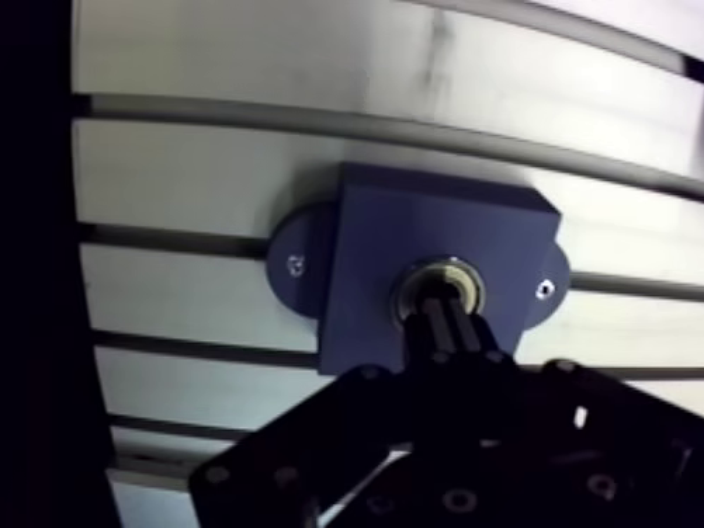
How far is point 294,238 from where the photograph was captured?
0.614 feet

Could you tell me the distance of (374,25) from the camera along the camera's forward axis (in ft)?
0.535

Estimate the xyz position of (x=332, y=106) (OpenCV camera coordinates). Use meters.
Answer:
(-0.006, -0.053, 0.175)

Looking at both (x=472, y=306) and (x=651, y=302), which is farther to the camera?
(x=651, y=302)

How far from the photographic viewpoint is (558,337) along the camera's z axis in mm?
230

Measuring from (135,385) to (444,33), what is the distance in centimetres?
19.4

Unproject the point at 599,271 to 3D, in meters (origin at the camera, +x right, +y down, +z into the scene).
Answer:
(0.106, 0.003, 0.215)

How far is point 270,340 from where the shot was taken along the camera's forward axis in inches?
8.63

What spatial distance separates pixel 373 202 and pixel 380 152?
2.7 centimetres

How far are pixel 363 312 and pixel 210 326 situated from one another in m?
0.069

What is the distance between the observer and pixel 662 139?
0.613 ft

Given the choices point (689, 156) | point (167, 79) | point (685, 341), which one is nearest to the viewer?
point (167, 79)

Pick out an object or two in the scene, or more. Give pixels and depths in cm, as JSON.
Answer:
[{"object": "table", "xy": [204, 156], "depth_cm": 18.0}, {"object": "grey-blue housing", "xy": [408, 225], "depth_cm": 17.2}, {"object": "bearing", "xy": [443, 268], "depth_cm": 17.6}]

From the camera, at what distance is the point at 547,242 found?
177mm

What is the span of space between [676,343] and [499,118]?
15.8 centimetres

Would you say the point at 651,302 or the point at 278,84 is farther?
the point at 651,302

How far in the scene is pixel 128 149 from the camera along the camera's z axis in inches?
6.95

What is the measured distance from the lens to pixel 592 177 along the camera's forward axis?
0.641ft
